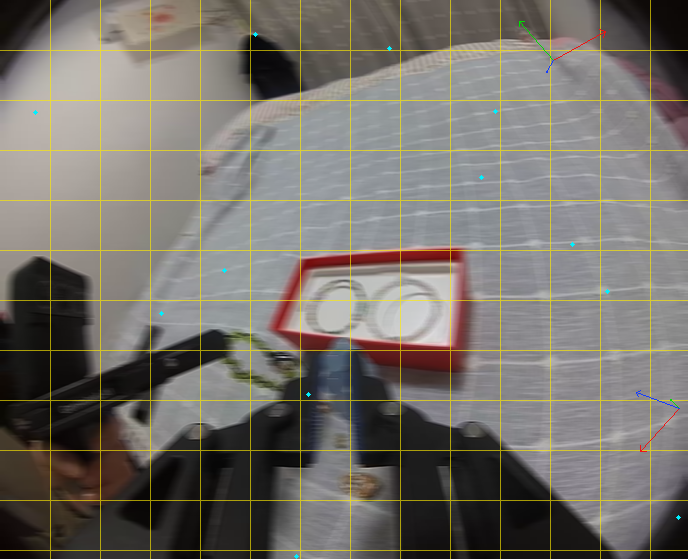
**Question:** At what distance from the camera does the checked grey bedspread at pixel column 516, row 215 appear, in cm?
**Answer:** About 25.9 cm from the camera.

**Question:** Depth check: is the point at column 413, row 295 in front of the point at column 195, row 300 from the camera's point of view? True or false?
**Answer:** True

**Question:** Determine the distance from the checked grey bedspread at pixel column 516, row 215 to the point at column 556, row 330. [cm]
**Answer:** It comes to 15.8 cm.

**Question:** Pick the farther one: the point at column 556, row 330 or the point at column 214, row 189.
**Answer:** The point at column 214, row 189.

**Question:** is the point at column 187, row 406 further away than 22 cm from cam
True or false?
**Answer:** True

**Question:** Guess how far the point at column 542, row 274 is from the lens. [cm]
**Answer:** Looks like 20.3 cm.

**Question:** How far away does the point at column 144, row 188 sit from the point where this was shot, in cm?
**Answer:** Roughly 126.7 cm.

